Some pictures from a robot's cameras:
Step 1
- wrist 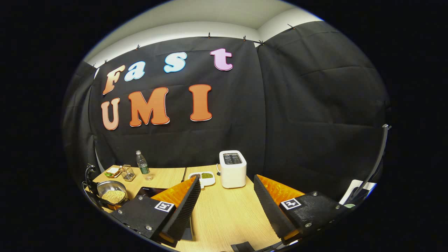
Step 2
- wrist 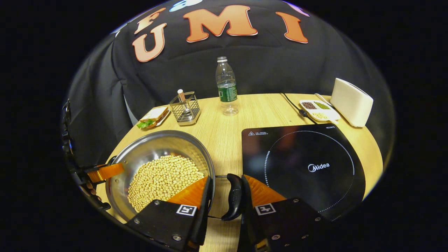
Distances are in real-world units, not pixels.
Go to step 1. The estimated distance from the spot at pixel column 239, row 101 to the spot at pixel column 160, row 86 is sixty-seven centimetres.
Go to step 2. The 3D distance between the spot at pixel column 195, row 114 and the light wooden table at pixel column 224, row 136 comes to fifteen centimetres.
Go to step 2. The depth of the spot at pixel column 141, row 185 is seventeen centimetres.
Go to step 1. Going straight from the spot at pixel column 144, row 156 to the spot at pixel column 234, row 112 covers eighty-nine centimetres.
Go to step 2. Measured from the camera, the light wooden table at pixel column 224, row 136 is thirty-two centimetres away.
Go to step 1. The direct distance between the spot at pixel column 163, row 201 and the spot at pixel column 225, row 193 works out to forty-six centimetres.
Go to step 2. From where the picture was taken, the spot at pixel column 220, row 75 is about thirty-two centimetres away.
